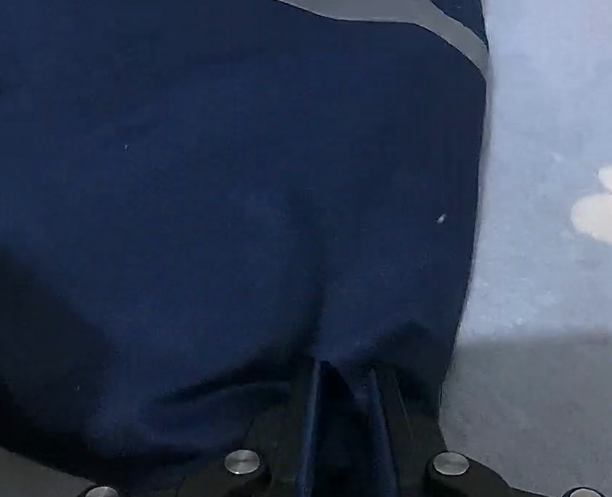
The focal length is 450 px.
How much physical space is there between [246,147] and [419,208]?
0.176 ft

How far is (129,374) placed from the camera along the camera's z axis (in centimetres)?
10.4

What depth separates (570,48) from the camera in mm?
230

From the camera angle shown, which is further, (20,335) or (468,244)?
(468,244)

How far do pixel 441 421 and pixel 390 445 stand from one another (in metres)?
0.048

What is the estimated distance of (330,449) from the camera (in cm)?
10.4

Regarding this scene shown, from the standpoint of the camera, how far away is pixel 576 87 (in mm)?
208

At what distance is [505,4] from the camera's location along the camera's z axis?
0.829ft

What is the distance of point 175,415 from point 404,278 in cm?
7.1

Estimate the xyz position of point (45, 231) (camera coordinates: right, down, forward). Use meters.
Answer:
(-0.076, -0.005, 0.116)

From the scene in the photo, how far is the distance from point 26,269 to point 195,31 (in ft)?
0.312

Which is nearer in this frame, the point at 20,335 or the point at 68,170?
the point at 20,335

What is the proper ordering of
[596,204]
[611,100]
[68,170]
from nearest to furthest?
[68,170], [596,204], [611,100]

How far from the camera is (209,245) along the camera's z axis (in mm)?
116

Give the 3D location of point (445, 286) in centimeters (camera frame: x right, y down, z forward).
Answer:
(4.2, 1.1, 13.0)

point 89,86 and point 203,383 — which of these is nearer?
point 203,383

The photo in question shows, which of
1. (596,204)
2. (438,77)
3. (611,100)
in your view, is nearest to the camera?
(438,77)

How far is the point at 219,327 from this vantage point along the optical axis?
4.26 inches

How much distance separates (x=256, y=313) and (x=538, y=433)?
0.096 m

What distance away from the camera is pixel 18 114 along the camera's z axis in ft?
0.423

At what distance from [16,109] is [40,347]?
0.279 feet

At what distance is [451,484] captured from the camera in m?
0.067

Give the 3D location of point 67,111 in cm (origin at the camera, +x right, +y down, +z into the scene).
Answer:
(-8.0, -4.6, 13.0)
